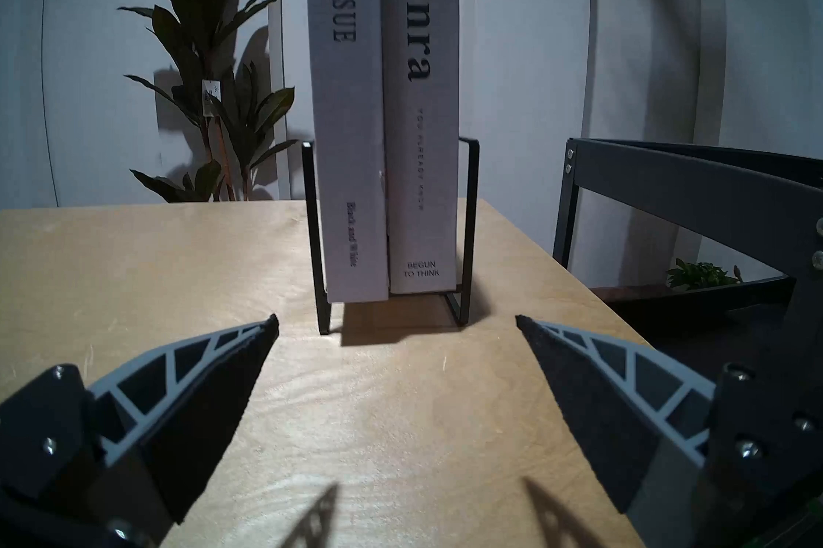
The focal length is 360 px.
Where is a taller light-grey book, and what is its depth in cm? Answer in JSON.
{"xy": [343, 5], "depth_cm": 18.5}
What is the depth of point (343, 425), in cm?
18.5
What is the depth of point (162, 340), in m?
0.248
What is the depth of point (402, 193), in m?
0.229
